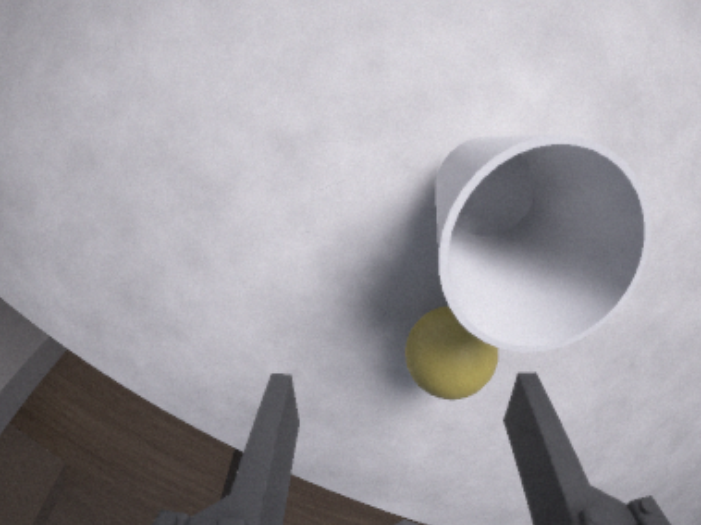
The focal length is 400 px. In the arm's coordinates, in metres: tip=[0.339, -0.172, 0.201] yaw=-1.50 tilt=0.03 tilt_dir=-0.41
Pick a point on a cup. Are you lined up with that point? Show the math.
Cup: pixel (539, 237)
Where the gripper would land: (388, 246)
Gap right in the image ≈ 0.081 m
Gap up in the image ≈ 0.019 m
Image right, in the arm's axes = (cos(yaw), sin(yaw)) = (cos(-1.50), sin(-1.50)) = (0.071, -0.997)
Image up, in the arm's axes = (-sin(yaw), cos(yaw)) = (0.997, 0.071)
Move = gap right * image right + gap up * image up = 0.081 * (0.071, -0.997) + 0.019 * (0.997, 0.071) = (0.025, -0.079) m
New position = tip + move = (0.339, -0.172) + (0.025, -0.079) = (0.364, -0.251) m
Length of the move = sqrt(0.025^2 + (-0.079)^2) = 0.083 m
Lined up (within 0.02 m)? 0.083 >= 0.02, so no
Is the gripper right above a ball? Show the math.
Ball: pixel (448, 355)
Where the gripper would land: (388, 246)
Gap right in the image ≈ 0.031 m
Gap up in the image ≈ -0.040 m
Image right, in the arm's axes = (cos(yaw), sin(yaw)) = (cos(-1.50), sin(-1.50)) = (0.071, -0.997)
Image up, in the arm's axes = (-sin(yaw), cos(yaw)) = (0.997, 0.071)
Move = gap right * image right + gap up * image up = 0.031 * (0.071, -0.997) + (-0.040) * (0.997, 0.071) = (-0.038, -0.034) m
New position = tip + move = (0.339, -0.172) + (-0.038, -0.034) = (0.301, -0.206) m
Length of the move = sqrt((-0.038)^2 + (-0.034)^2) = 0.051 m
Lined up (within 0.02 m)? 0.051 >= 0.02, so no
